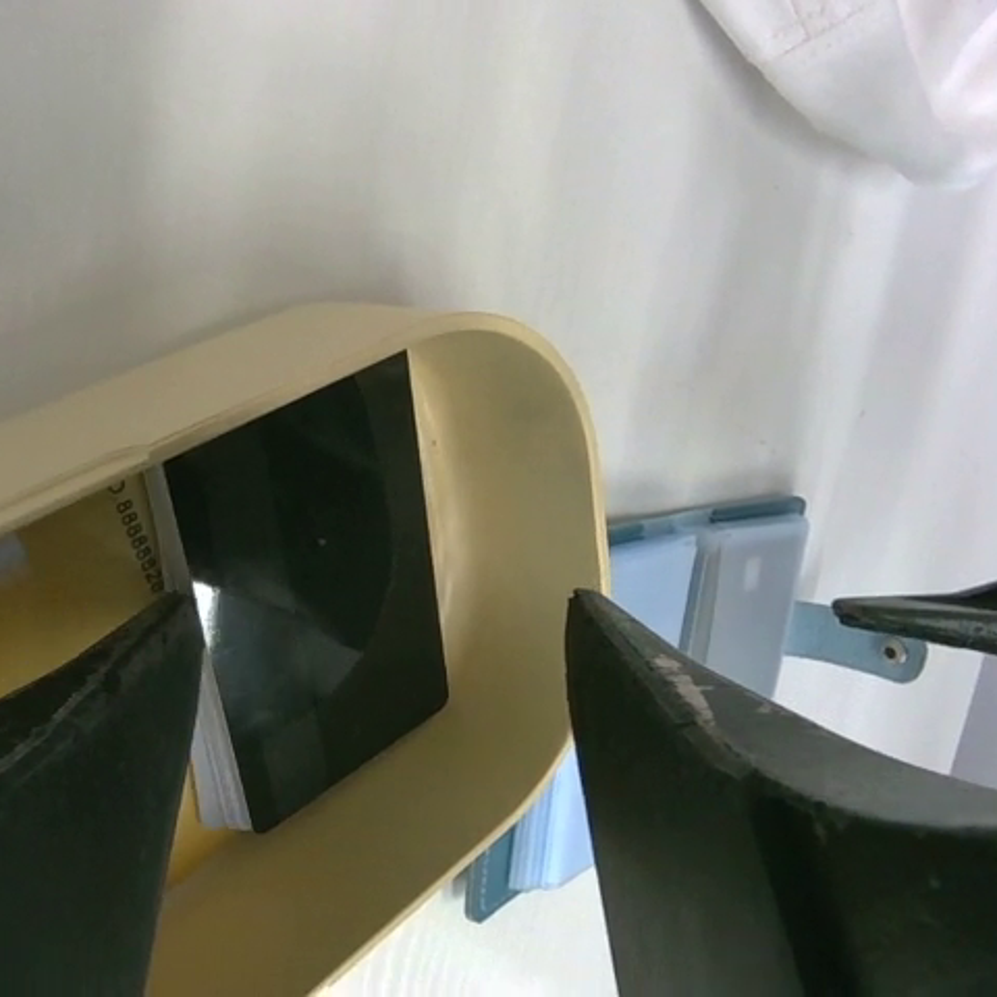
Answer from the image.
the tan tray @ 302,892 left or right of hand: Left
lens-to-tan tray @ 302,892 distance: 15.7 cm
